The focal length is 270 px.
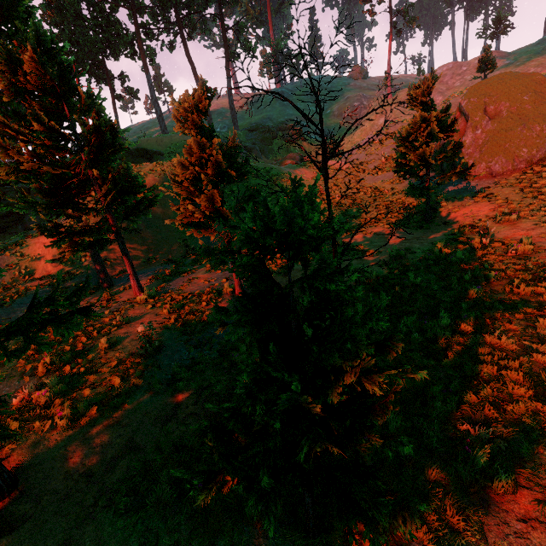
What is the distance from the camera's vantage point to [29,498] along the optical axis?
369cm

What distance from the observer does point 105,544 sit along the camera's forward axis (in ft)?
10.3

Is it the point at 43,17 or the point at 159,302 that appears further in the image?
the point at 43,17

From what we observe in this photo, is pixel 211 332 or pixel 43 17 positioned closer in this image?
pixel 211 332

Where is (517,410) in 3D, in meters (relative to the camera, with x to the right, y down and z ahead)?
(3.54, 2.00, 3.96)

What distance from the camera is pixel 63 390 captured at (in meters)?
5.48

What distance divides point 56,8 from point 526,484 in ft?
162

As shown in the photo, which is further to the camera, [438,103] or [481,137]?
[438,103]

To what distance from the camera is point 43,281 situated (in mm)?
14617

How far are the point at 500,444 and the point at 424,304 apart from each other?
3516 mm

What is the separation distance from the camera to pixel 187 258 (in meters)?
16.3

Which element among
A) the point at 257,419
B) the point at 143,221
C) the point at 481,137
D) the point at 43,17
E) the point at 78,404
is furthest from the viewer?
the point at 43,17

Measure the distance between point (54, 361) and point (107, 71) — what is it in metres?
44.1

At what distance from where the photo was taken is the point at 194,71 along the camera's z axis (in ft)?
132

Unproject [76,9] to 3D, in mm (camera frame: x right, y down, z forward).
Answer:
(-23027, -30820, 31969)

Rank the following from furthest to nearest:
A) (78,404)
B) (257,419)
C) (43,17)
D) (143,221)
(43,17) > (143,221) > (78,404) > (257,419)

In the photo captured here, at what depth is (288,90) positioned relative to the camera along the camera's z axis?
61094 millimetres

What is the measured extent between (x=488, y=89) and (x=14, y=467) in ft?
74.7

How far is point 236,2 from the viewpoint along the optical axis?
42500mm

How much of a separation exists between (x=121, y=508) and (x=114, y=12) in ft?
164

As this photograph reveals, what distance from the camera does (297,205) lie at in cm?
192

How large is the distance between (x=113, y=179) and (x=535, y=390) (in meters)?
11.5

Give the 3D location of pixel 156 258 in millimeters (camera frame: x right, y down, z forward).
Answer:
(-7245, -876, 16984)
